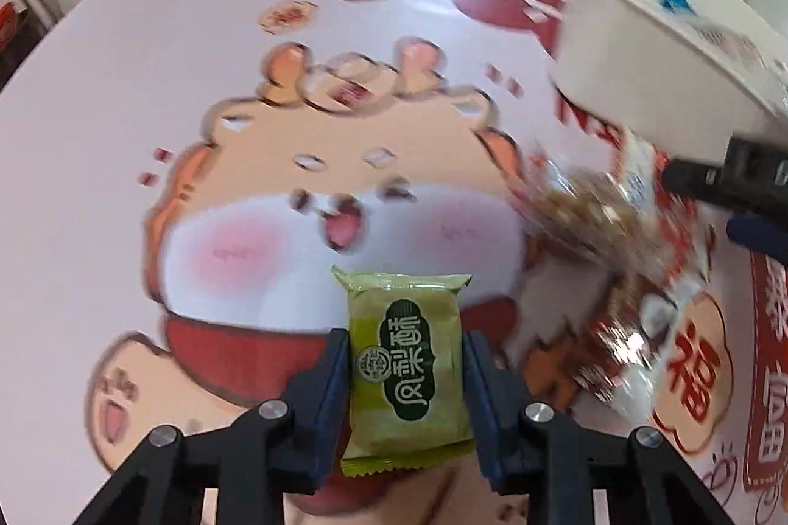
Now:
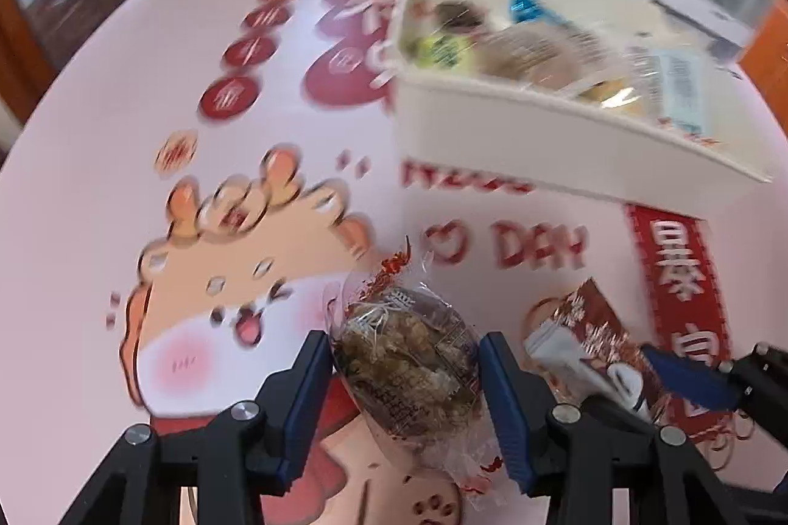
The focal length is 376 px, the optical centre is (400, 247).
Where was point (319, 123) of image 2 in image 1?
[466, 31]
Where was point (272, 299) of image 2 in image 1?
[385, 197]
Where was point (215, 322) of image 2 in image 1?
[297, 209]
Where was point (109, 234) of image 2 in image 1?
[178, 83]
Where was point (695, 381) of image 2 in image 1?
moved
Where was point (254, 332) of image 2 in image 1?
[347, 233]
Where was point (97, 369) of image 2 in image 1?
[109, 238]
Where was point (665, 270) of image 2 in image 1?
[769, 301]
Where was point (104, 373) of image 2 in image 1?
[117, 245]
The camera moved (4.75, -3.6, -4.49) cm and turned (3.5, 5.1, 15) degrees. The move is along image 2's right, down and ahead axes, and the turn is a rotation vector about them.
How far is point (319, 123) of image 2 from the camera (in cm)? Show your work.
Same point in image 1: (466, 31)
Lens distortion: too large to triangulate
Estimated depth: about 26.0 cm
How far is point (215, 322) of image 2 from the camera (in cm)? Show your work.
Same point in image 1: (297, 209)
Lens distortion: too large to triangulate
Estimated depth: about 19.2 cm
